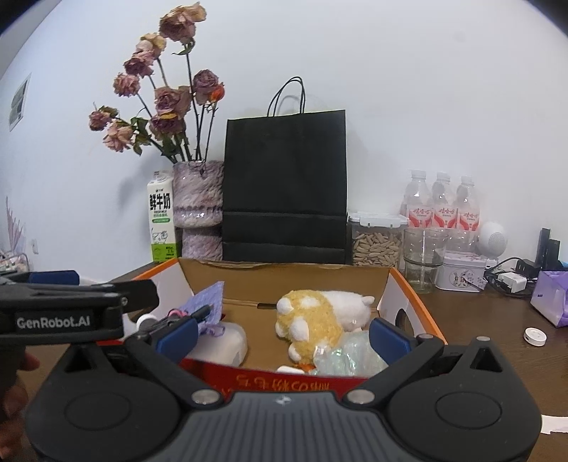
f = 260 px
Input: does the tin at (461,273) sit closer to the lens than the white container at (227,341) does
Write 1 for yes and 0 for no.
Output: 0
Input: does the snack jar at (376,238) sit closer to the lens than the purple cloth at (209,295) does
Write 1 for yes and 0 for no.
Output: 0
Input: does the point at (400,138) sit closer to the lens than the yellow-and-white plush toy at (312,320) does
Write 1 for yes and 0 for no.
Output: 0
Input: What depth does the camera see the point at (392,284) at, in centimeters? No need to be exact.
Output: 33 centimeters
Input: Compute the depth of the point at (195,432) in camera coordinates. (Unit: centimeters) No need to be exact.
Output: 4 centimeters
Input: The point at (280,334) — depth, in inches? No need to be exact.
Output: 12 inches
